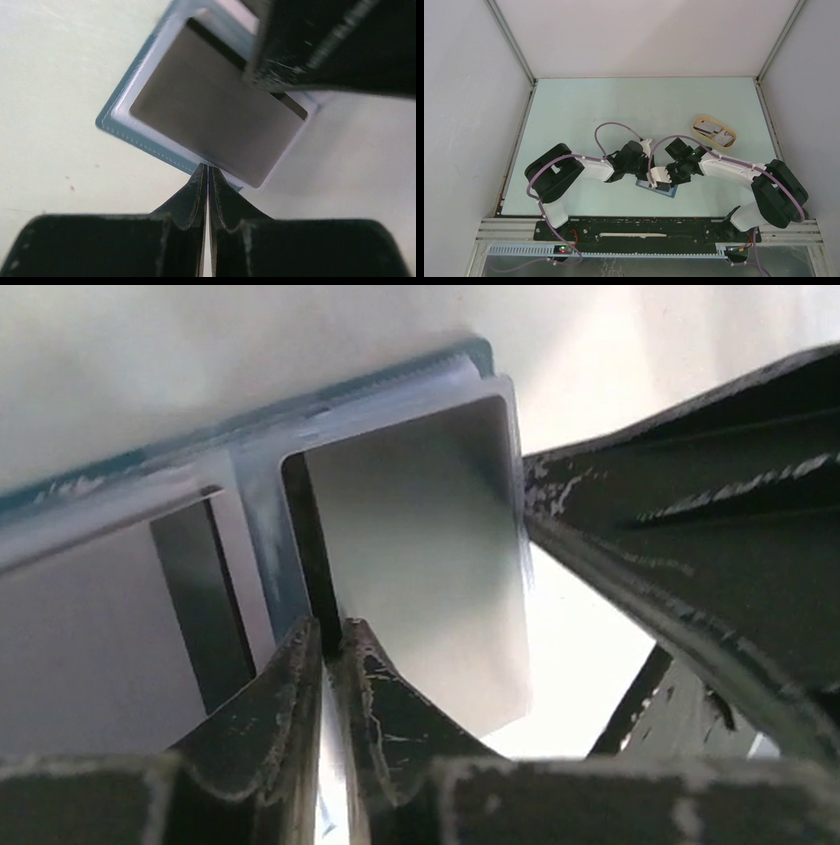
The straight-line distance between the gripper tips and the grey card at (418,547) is 2.8 cm.
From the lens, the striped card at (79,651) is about 11.7 cm away.
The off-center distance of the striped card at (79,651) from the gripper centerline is 4.2 cm to the left.
